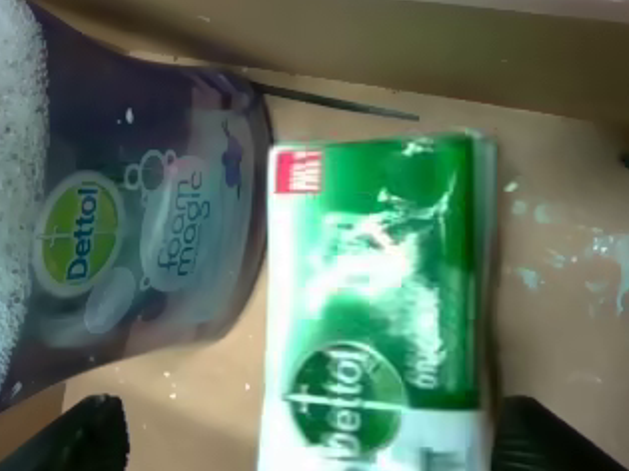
- far object the spot at (504, 162) vs the spot at (528, 90): spot at (504, 162)
- proximity winner the spot at (518, 434) vs the spot at (580, 262): spot at (518, 434)
- the spot at (82, 368) depth value (millimeters): 139
- viewer distance to the spot at (354, 48) (millimeters): 132
- camera-to-spot at (576, 126) distance (millimeters): 165
- spatial distance the spot at (576, 126) to the spot at (580, 262) (millimeters): 34
